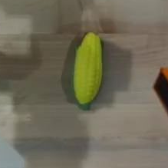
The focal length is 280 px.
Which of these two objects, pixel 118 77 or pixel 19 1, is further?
pixel 118 77

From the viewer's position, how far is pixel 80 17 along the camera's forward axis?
1.187ft

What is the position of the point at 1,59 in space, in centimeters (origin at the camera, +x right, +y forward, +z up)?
(-10.3, 34.1, 3.1)

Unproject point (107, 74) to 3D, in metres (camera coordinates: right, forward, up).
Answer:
(0.028, 0.376, 0.013)

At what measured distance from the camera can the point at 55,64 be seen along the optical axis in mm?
359

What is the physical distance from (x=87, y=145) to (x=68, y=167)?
0.039 metres

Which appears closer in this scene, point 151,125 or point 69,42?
point 69,42

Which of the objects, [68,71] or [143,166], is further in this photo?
[143,166]

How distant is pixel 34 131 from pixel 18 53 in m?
0.103

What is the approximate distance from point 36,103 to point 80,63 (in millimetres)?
79

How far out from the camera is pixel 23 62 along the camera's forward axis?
1.142 ft

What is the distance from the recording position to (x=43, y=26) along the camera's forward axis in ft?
1.152

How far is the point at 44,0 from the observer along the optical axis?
34.9 cm

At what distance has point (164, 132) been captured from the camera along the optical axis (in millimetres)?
403

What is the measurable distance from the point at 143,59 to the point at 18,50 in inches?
6.40

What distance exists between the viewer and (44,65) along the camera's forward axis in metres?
0.355

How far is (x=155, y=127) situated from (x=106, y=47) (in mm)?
126

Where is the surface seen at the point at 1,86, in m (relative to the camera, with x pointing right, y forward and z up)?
(-0.103, 0.343, -0.003)

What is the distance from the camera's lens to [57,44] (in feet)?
1.172

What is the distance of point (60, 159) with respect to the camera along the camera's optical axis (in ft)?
1.217

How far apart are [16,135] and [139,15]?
0.221 meters
